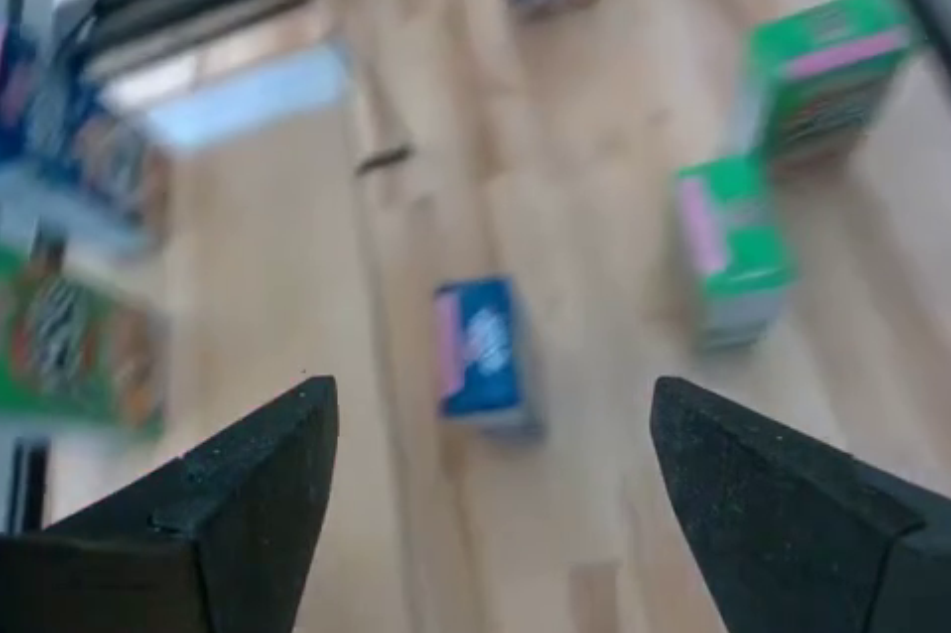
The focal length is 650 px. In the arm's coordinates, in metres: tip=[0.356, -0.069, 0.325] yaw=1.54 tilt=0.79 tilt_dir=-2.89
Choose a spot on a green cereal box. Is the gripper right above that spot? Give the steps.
Green cereal box: pixel (6, 342)
Spot straight below the gripper: (599, 523)
Error right in the image: about -0.219 m
Error up in the image: about 0.058 m
Image right, in the arm's axes = (cos(yaw), sin(yaw)) = (cos(1.54), sin(1.54)) = (0.031, 1.000)
Image up, in the arm's axes = (-sin(yaw), cos(yaw)) = (-1.000, 0.031)
Move = error right * image right + error up * image up = -0.219 * (0.031, 1.000) + 0.058 * (-1.000, 0.031) = (-0.065, -0.217) m
New position = tip + move = (0.356, -0.069) + (-0.065, -0.217) = (0.291, -0.286) m
Distance to move = sqrt((-0.065)^2 + (-0.217)^2) = 0.227 m
Lined up (within 0.02 m)? 0.227 >= 0.02, so no
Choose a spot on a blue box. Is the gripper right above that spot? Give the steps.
Blue box: pixel (483, 397)
Spot straight below the gripper: (599, 523)
Error right in the image: about -0.046 m
Error up in the image: about 0.053 m
Image right, in the arm's axes = (cos(yaw), sin(yaw)) = (cos(1.54), sin(1.54)) = (0.031, 1.000)
Image up, in the arm's axes = (-sin(yaw), cos(yaw)) = (-1.000, 0.031)
Move = error right * image right + error up * image up = -0.046 * (0.031, 1.000) + 0.053 * (-1.000, 0.031) = (-0.054, -0.044) m
New position = tip + move = (0.356, -0.069) + (-0.054, -0.044) = (0.302, -0.113) m
Distance to move = sqrt((-0.054)^2 + (-0.044)^2) = 0.070 m
Lined up (within 0.02 m)? 0.070 >= 0.02, so no
